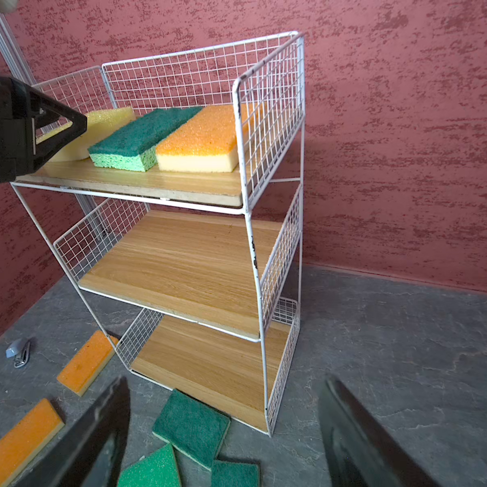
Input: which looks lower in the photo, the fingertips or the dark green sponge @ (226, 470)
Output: the dark green sponge @ (226, 470)
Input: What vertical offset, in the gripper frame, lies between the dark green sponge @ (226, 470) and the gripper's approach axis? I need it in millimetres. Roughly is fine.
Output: down: 377
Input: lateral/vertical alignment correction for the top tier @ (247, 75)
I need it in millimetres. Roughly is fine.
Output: right: 18, then up: 94
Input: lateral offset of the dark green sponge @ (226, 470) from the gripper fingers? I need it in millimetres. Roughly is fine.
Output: right: 12
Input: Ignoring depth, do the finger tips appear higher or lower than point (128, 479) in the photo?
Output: higher
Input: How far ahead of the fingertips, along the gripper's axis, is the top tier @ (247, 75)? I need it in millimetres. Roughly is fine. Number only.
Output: 120
